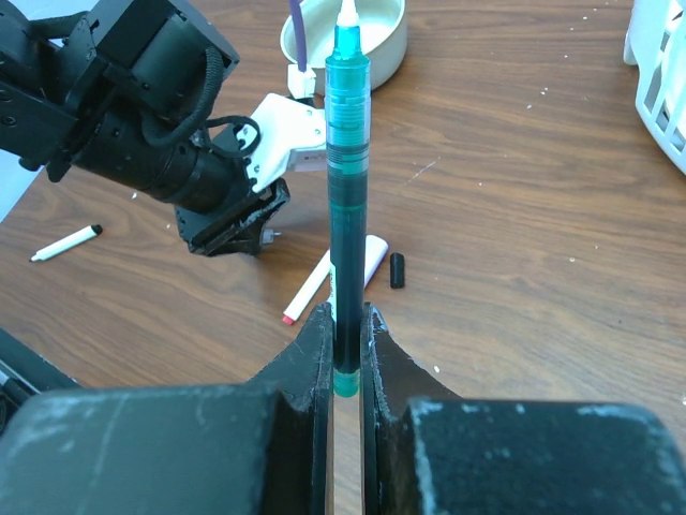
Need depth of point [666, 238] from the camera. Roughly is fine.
32 cm
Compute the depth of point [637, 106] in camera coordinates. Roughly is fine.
35 cm
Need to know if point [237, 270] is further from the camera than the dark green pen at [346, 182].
Yes
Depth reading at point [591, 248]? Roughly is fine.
34 cm
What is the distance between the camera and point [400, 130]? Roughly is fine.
45 cm
